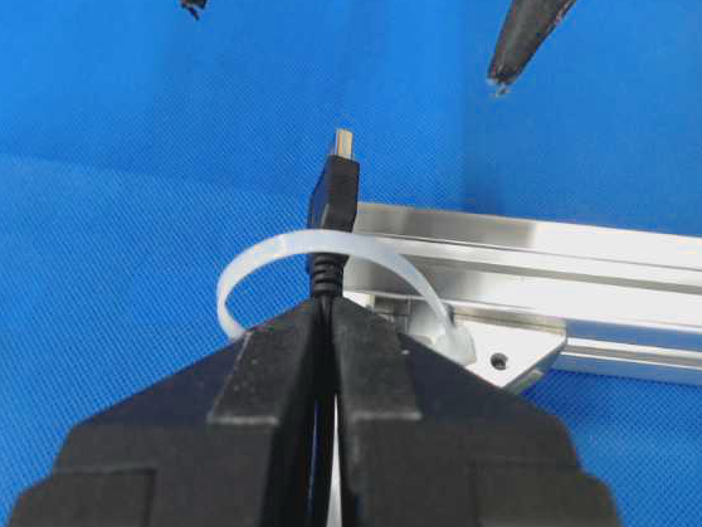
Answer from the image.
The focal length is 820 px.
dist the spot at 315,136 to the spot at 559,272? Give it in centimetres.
8.9
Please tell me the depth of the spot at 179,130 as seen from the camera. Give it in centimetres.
24.4
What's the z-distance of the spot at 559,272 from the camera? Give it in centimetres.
18.8
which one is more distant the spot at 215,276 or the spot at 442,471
spot at 215,276
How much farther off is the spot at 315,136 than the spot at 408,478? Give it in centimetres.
16.2
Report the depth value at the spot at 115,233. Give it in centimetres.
22.2
